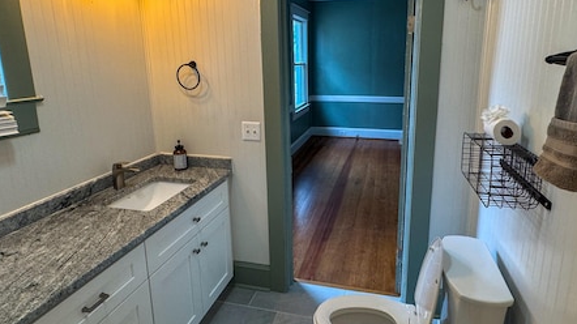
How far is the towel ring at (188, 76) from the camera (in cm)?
210.4
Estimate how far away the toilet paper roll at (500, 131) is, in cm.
118.7
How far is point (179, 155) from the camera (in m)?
2.14
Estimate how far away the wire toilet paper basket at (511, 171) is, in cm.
125.2
